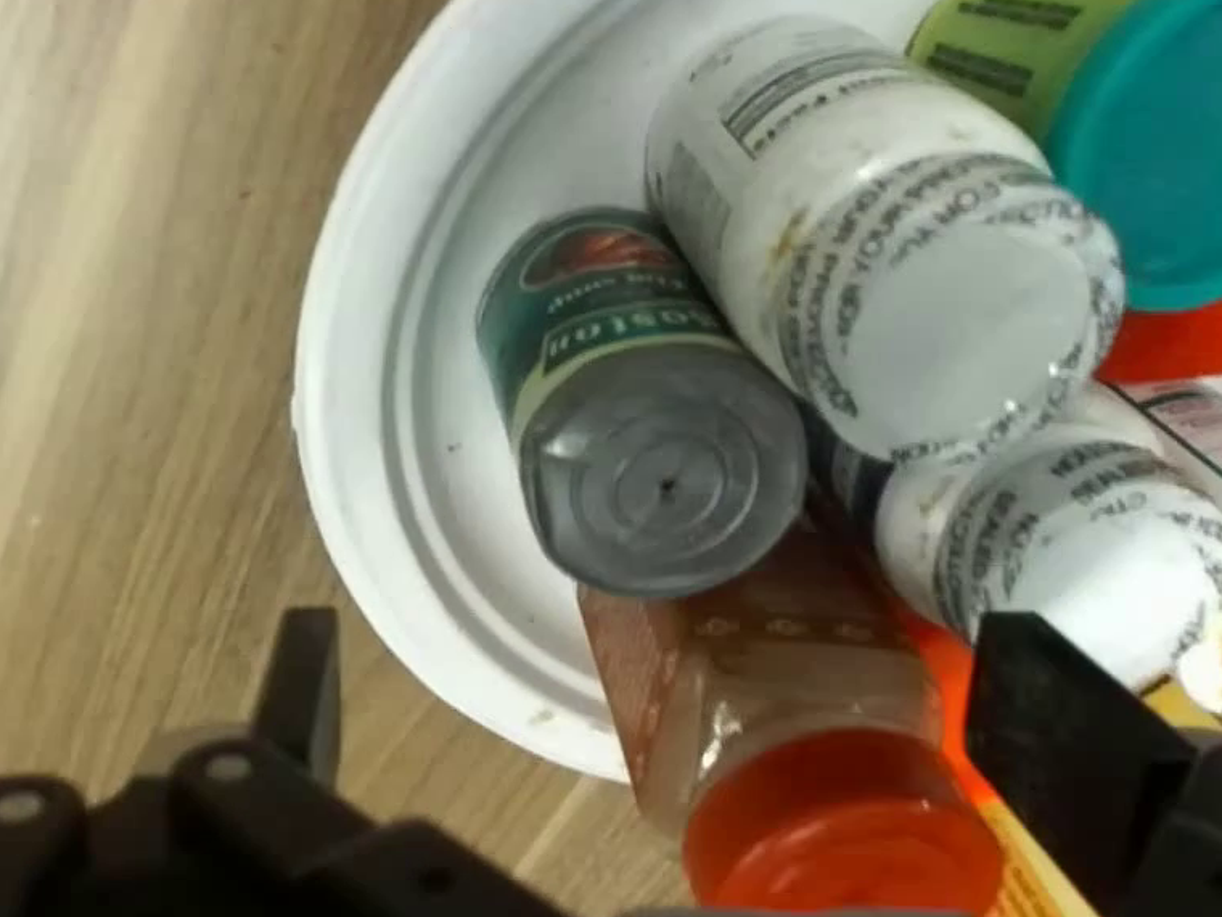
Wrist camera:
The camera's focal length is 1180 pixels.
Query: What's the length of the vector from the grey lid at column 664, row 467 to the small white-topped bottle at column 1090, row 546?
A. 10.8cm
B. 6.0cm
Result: B
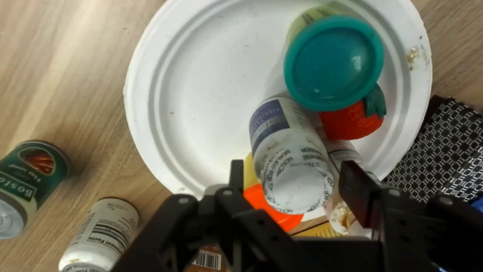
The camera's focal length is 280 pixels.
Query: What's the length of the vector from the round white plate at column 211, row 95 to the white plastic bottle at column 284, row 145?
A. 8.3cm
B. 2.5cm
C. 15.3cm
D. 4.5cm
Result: A
